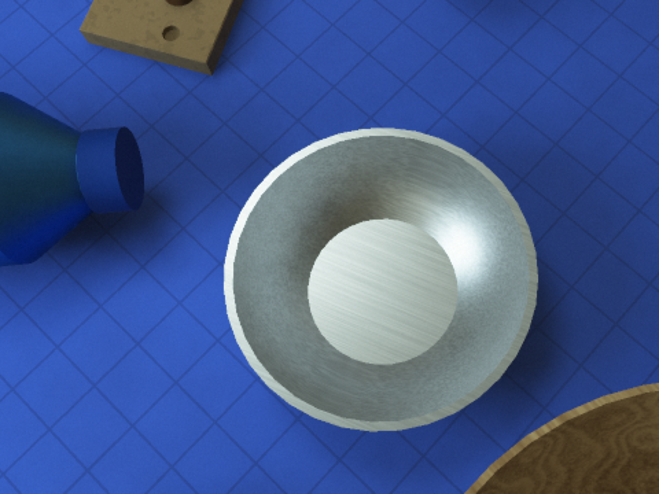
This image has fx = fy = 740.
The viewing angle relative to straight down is 18 deg.
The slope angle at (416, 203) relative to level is 42 deg.
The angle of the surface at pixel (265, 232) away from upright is 32 deg.
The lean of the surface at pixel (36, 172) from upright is 51 deg.
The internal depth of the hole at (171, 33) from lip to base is 0.003 m.
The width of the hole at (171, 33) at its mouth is 0.007 m.
